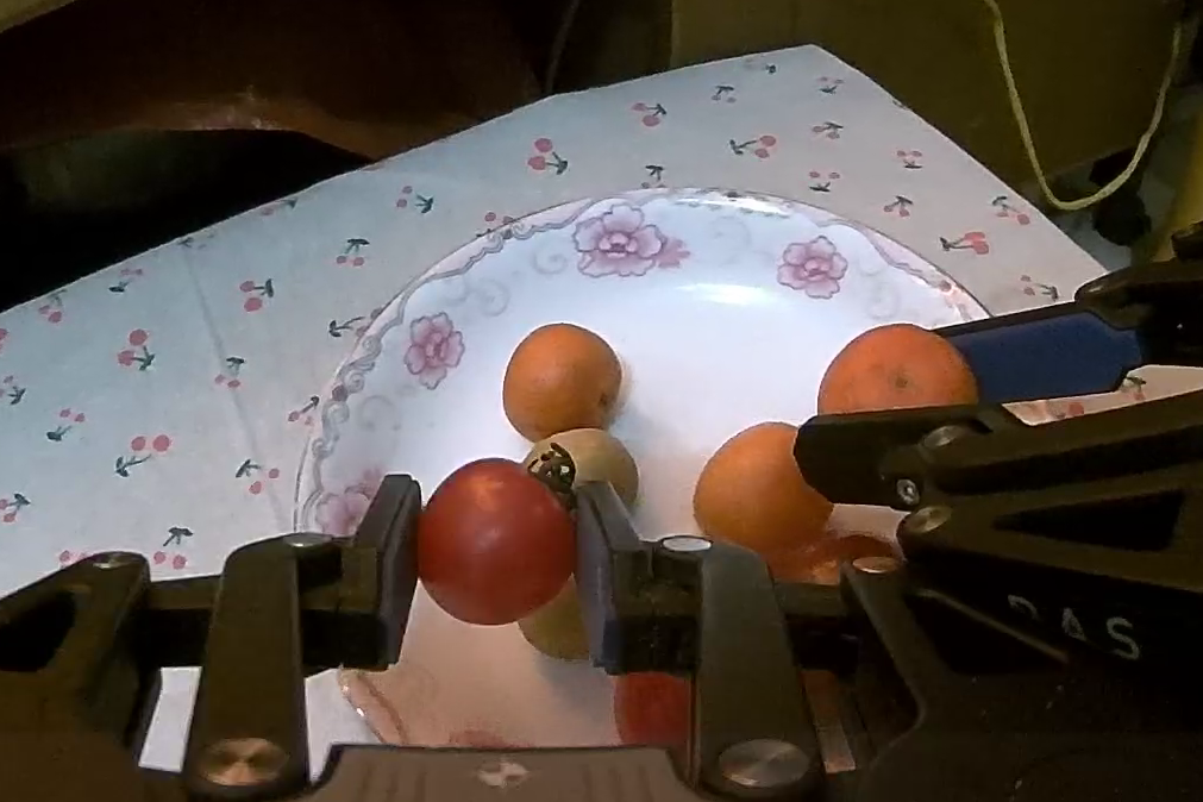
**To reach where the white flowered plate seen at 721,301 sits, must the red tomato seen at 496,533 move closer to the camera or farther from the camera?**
Farther.

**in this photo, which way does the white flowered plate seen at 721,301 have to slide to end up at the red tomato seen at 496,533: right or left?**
Left.

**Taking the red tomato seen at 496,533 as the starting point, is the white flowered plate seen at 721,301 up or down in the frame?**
Up.

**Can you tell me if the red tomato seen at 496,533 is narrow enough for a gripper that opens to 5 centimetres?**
Yep.

